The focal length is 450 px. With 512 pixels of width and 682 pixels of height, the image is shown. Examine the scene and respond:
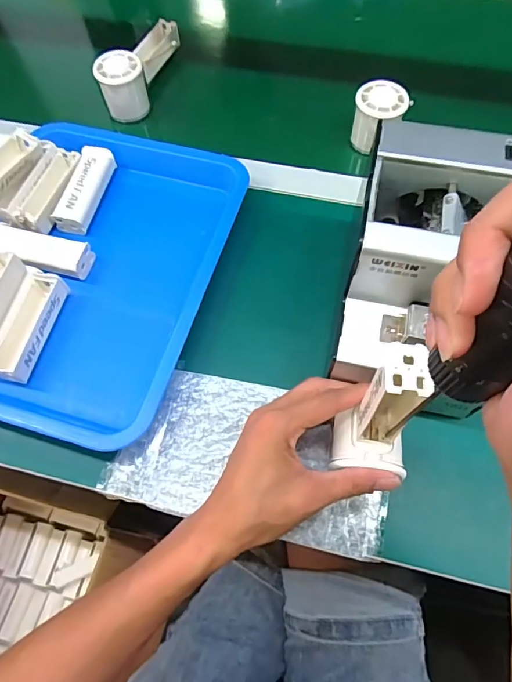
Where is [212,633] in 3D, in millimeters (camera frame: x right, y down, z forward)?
(-43, 293, 446)

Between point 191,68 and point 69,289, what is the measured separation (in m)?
0.383

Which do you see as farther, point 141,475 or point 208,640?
point 208,640

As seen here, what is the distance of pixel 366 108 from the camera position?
0.504 m

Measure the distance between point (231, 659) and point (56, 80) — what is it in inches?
43.65

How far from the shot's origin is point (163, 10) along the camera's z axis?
3.317ft

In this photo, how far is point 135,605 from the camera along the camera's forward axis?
300 millimetres

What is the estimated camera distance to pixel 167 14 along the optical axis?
101.8cm

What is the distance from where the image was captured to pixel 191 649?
1.436 feet

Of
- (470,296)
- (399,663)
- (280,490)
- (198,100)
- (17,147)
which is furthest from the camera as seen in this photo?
(198,100)

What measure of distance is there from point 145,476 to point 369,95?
1.528 feet

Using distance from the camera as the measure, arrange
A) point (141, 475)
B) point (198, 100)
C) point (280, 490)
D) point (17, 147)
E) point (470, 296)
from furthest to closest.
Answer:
point (198, 100) > point (17, 147) > point (141, 475) > point (280, 490) > point (470, 296)

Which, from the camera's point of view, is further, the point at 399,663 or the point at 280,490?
the point at 399,663

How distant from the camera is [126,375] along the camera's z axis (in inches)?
18.08

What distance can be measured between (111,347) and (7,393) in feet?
0.339

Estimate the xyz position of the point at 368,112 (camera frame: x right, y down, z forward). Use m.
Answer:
(0.127, -0.258, 0.503)

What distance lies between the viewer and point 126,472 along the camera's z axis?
375mm

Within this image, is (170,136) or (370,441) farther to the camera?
(170,136)

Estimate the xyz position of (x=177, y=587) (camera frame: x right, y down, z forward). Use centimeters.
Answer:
(-5.3, 16.7, 30.3)

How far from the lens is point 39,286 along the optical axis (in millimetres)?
426

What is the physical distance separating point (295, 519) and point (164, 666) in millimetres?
275

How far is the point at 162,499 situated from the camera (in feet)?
1.204

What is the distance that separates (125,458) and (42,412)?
8.2 cm
